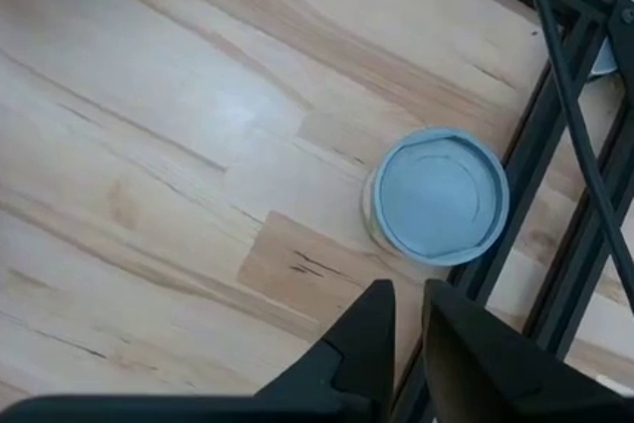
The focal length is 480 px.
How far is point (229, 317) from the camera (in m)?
0.26
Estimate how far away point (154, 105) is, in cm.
25.9
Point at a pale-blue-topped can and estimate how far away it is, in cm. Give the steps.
Position in the image: (438, 199)
Opposite edges: (382, 160), (500, 234)
Size in pixels = √((500 − 382)² + (234 − 160)²) = 139 px
Real size ≈ 6.4 cm
Depth = focal length × real size / size in pixels = 480 × 6.4 / 139 = 22.1 cm
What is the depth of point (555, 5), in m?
0.28
